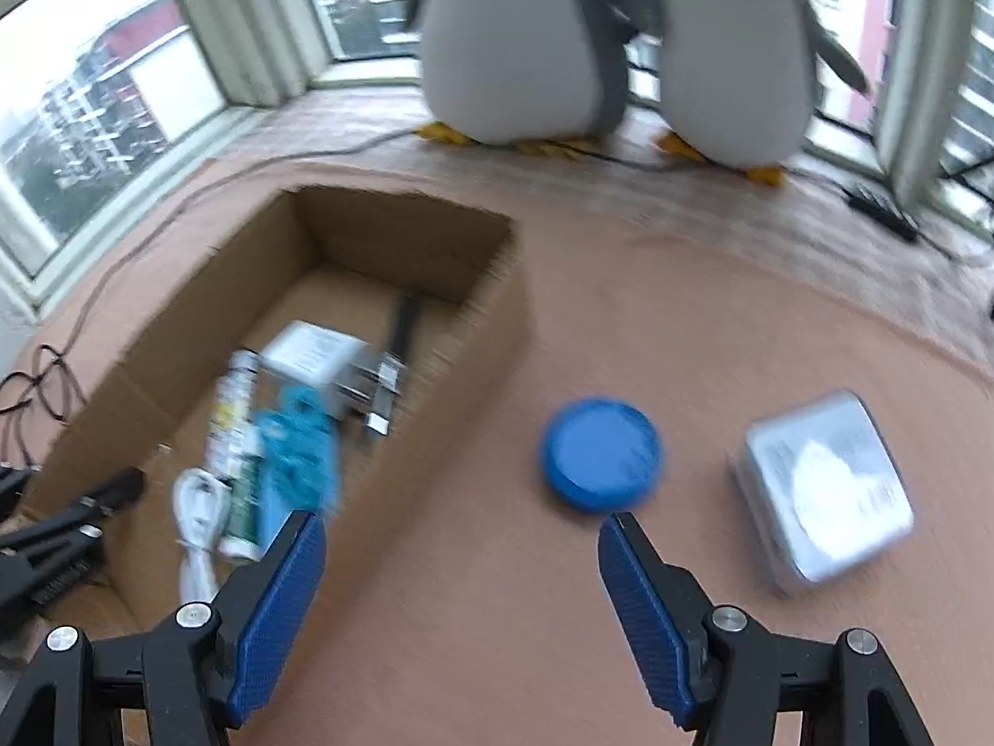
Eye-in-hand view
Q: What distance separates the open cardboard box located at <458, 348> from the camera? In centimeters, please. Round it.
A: 17 centimeters
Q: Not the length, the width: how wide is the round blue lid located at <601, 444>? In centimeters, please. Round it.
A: 5 centimeters
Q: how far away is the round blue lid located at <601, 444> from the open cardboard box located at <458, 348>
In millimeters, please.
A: 72 millimeters
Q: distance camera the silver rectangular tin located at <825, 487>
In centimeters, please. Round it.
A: 15 centimeters
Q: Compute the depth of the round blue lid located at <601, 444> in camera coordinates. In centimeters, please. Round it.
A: 19 centimeters
